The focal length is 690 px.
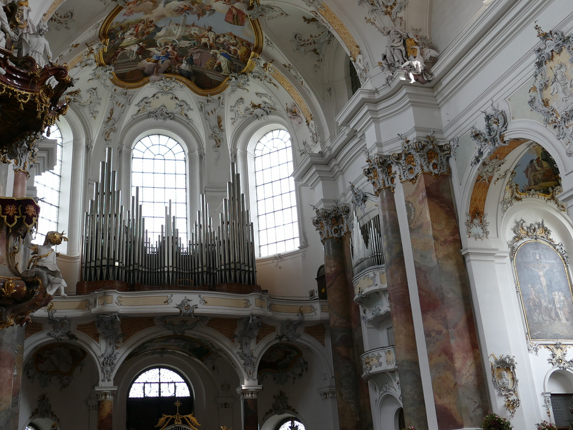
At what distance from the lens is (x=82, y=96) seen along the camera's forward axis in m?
19.5

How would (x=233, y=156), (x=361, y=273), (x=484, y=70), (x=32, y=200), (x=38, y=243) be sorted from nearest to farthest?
(x=32, y=200)
(x=484, y=70)
(x=361, y=273)
(x=38, y=243)
(x=233, y=156)

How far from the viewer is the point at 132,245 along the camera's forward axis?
17.8m

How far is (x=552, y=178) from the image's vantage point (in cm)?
1365

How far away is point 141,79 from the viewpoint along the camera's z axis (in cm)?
1934

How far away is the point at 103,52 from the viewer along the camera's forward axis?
57.4 feet

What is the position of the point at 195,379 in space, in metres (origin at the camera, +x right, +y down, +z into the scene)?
(-2.57, 4.59, 19.46)

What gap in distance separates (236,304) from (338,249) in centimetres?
286

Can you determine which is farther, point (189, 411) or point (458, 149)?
point (189, 411)

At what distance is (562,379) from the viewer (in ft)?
43.2

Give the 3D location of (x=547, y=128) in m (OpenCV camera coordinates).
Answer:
(3.92, -1.33, 10.80)

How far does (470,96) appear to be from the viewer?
42.0 feet

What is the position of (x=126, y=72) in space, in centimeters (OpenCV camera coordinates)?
(-449, -400, 1887)

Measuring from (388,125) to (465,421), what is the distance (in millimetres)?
5641

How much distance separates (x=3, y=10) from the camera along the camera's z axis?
19.0 ft

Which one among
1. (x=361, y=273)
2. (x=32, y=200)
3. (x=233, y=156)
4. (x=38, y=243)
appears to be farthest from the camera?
(x=233, y=156)

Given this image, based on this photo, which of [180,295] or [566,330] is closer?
[566,330]

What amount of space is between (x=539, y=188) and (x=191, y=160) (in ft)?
35.7

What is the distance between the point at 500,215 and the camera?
12850 millimetres

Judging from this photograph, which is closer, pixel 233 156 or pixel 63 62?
pixel 63 62

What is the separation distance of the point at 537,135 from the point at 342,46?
6.68 m

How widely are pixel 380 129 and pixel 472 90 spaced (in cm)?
203

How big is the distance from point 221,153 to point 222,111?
1.28 m
